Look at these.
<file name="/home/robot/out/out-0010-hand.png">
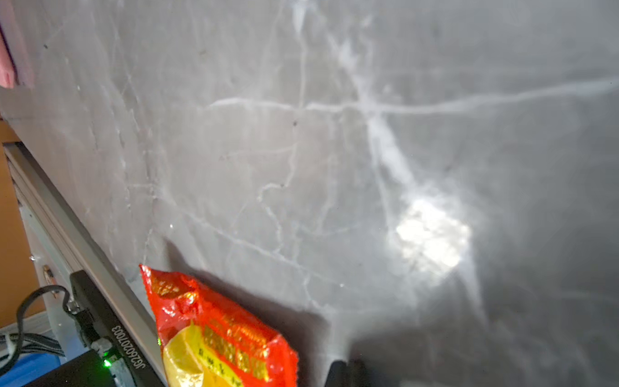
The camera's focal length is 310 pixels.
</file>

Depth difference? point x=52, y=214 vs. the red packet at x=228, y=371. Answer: 22.4 cm
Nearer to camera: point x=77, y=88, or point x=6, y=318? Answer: point x=77, y=88
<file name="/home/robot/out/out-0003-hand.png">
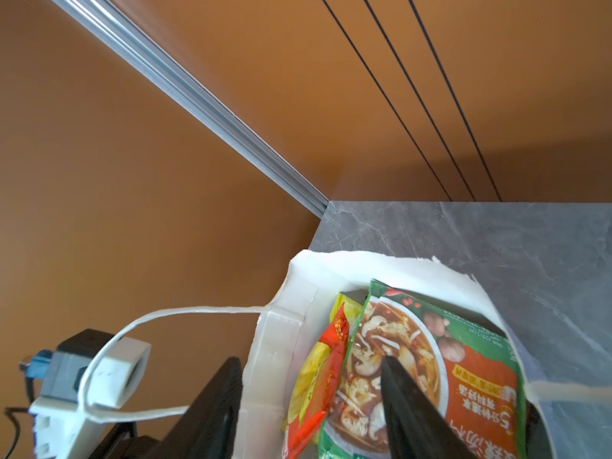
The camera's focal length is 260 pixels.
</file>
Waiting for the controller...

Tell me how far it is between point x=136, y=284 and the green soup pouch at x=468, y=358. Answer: 52.8 cm
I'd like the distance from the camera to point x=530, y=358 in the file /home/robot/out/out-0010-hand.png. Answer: 5.8 cm
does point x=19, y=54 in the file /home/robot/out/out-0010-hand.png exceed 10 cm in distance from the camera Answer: yes
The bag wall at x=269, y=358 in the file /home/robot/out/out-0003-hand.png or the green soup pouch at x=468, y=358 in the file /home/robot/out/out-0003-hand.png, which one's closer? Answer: the green soup pouch
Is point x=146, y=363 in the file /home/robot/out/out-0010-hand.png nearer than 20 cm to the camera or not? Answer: no
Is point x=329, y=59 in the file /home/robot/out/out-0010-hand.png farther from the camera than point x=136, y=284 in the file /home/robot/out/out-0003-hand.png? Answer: no
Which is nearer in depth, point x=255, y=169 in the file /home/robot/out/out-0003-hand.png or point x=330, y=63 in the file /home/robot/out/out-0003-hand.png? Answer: point x=330, y=63 in the file /home/robot/out/out-0003-hand.png
